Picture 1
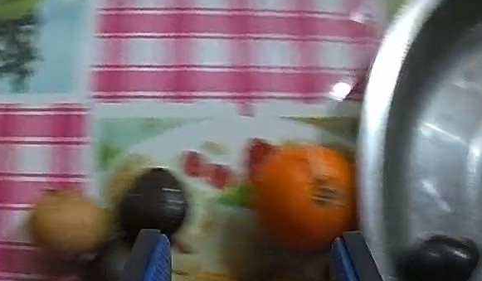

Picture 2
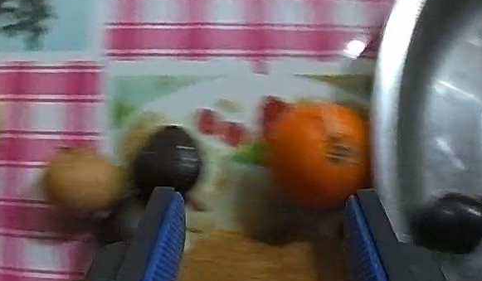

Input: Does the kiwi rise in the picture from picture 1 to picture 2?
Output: yes
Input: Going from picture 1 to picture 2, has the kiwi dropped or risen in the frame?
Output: risen
